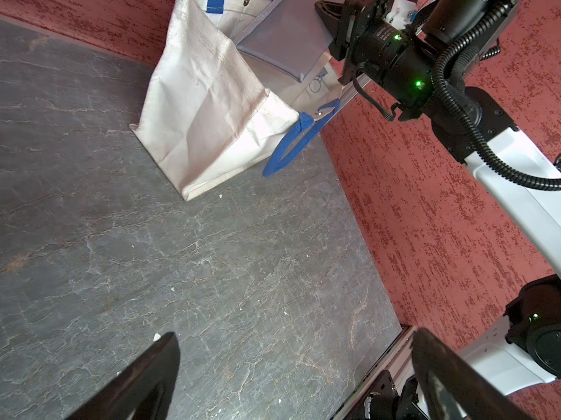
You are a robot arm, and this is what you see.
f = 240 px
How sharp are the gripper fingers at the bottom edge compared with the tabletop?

The gripper fingers look blurry, while the tabletop is fairly sharp.

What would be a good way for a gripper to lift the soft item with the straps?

Grip it by the blue straps

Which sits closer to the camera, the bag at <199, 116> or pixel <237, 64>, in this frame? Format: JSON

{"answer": "pixel <237, 64>"}

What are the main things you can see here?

Cloth bag, flat pouch, robot arm, grey tabletop

